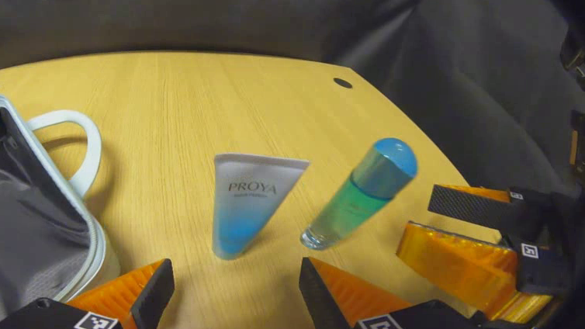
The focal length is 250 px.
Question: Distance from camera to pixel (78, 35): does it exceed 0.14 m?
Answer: yes

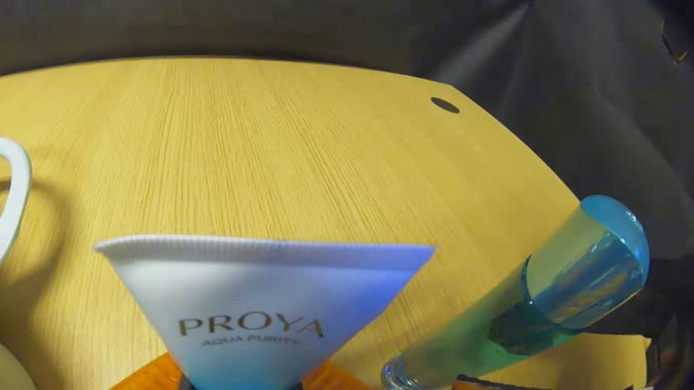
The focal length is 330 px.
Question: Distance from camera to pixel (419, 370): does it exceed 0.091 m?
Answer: yes

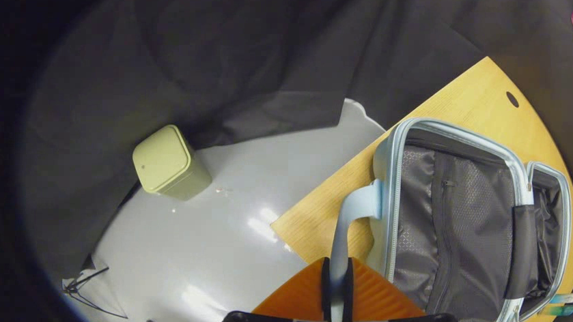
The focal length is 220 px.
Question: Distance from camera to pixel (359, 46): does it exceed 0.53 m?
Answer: yes

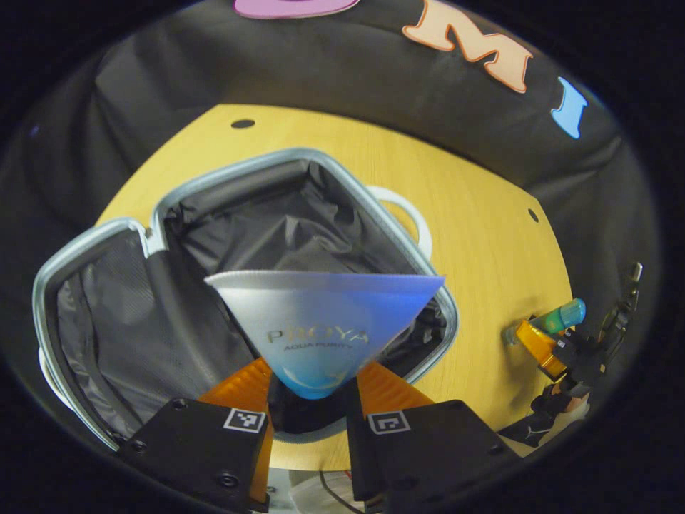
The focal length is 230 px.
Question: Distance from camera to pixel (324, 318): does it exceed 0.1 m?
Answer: no

